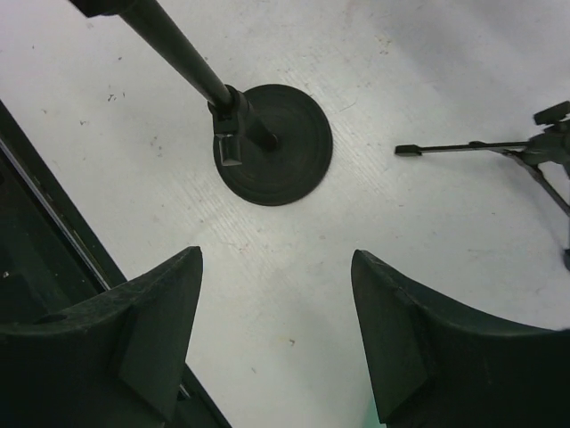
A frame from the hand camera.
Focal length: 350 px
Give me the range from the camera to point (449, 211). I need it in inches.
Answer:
It's about 12.3 in away.
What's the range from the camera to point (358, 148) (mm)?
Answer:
Point (358, 148) sits about 327 mm away.
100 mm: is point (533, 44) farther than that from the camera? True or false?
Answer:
True
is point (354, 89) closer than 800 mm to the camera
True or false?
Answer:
True
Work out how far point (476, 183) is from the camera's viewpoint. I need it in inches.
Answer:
Point (476, 183) sits about 12.1 in away.
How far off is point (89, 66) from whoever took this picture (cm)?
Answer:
It's 37.8 cm away.
